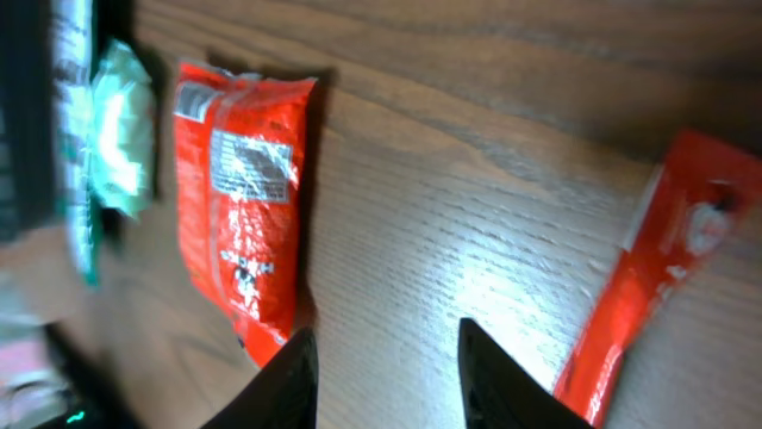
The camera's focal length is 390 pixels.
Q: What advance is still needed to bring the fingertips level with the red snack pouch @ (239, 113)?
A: 11.7 cm in the pointing direction.
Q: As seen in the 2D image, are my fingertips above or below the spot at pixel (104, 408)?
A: In the 2D image, the fingertips are above the spot at pixel (104, 408).
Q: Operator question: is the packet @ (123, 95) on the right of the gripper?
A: no
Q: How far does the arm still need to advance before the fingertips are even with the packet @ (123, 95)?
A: About 19.2 cm.
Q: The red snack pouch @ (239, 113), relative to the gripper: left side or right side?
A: left
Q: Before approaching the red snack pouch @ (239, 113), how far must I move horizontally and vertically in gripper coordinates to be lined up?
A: Go 6.7 cm left and 3.7 cm up.
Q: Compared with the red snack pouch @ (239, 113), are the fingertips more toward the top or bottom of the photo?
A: The fingertips are nearer the bottom of the photo than the red snack pouch @ (239, 113).
